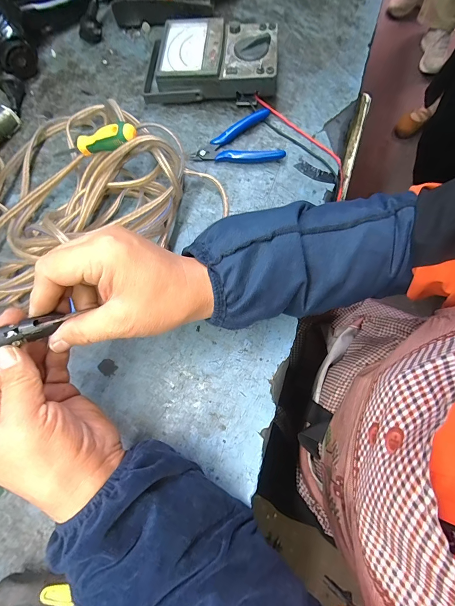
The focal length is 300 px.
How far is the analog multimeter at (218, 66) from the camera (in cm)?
44.1
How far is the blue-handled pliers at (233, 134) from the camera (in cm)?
42.1
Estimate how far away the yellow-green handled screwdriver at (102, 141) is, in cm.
36.5
